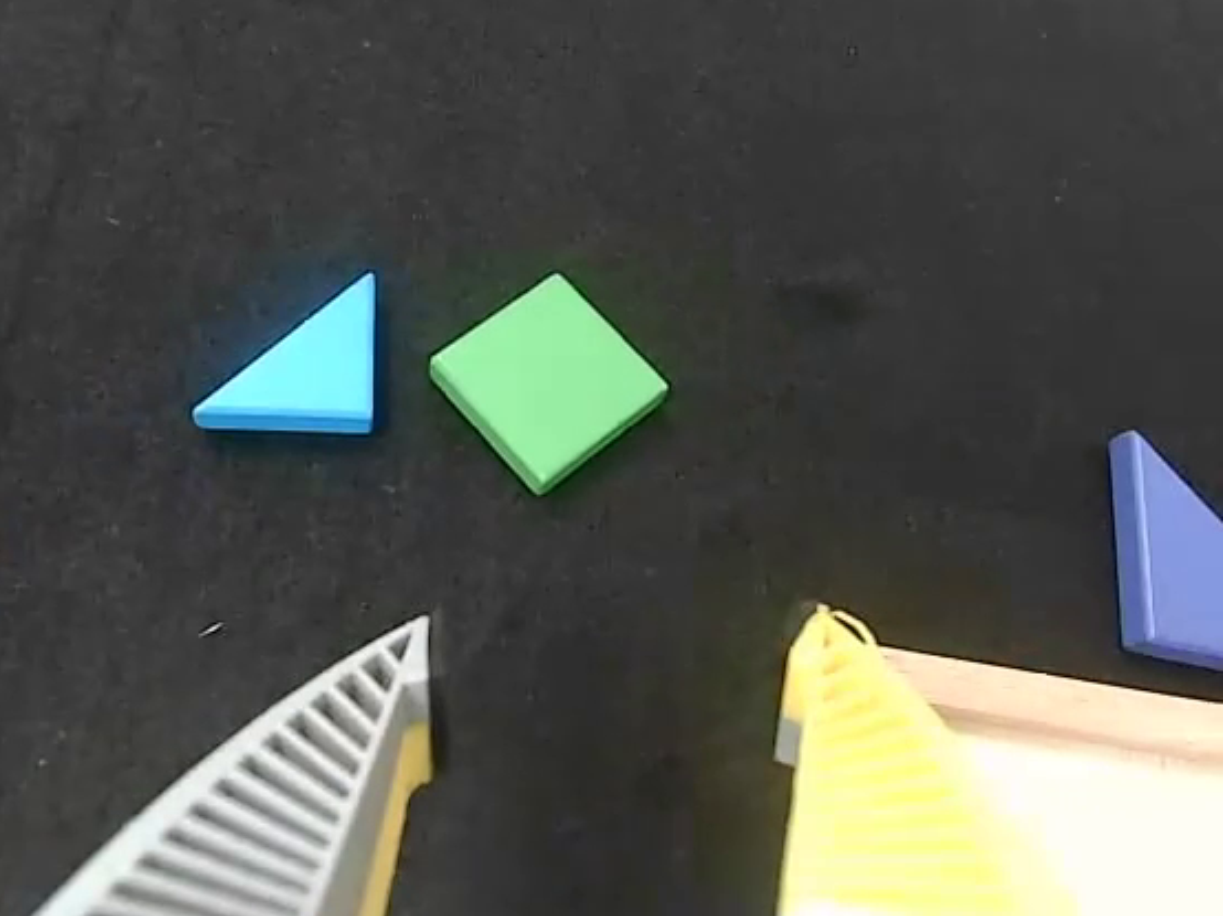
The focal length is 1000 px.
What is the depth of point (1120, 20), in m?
0.264
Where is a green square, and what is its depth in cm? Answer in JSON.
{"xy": [544, 376], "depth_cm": 19.9}
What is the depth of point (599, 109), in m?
0.236
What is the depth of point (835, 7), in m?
0.255
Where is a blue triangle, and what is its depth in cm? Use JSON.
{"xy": [1166, 528], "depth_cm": 20.2}
